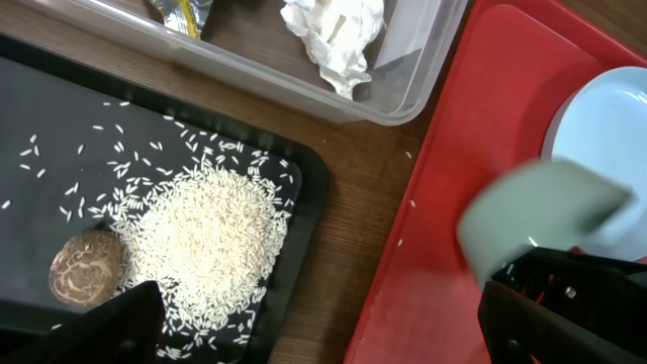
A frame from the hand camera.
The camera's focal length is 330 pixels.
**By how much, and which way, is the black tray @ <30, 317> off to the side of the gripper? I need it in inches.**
left: 7.5in

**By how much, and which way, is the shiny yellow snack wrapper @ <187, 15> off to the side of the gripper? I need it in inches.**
left: 3.4in

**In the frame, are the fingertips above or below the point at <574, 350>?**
above

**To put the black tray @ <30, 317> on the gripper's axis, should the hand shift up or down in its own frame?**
down

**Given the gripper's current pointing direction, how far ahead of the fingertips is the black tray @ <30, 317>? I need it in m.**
roughly 0.080m

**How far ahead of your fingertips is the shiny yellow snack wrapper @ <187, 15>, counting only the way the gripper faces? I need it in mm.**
roughly 164mm

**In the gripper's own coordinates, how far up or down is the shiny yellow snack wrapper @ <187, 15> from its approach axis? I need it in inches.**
up: 3.0in

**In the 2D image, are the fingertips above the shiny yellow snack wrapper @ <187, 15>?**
no

